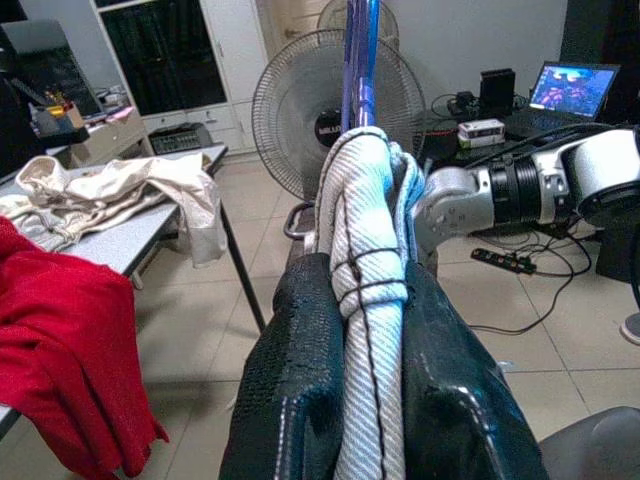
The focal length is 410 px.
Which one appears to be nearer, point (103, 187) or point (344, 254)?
point (344, 254)

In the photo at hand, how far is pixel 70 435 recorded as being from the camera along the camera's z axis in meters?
0.498

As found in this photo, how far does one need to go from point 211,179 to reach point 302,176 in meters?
0.293

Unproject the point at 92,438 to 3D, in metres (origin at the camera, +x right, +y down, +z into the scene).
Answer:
(-0.295, 0.254, 0.513)

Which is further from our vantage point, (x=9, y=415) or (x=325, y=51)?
(x=325, y=51)

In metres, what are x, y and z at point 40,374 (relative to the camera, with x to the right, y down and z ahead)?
(-0.332, 0.159, 0.472)

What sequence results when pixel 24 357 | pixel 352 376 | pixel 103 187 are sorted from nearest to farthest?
pixel 352 376 < pixel 24 357 < pixel 103 187

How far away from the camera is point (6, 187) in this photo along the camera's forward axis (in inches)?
46.62

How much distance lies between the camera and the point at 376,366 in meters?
0.061

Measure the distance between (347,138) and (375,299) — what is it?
0.119ft

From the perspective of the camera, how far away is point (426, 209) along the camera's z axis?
0.357m

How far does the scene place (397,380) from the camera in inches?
2.41

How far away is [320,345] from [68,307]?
0.583m

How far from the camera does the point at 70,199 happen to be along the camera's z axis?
0.804 metres

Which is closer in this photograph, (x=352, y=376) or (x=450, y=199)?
(x=352, y=376)

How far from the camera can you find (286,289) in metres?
0.075

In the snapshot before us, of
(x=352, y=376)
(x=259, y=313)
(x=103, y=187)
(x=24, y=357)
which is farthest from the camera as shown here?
(x=259, y=313)

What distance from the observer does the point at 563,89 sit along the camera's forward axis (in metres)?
1.496

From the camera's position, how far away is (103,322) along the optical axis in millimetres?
555

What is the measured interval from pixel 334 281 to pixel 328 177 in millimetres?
25

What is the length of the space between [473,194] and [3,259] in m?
0.673

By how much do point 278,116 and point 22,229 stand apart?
63.0 centimetres

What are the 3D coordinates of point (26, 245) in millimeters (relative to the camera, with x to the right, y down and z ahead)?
(-472, 11, 640)
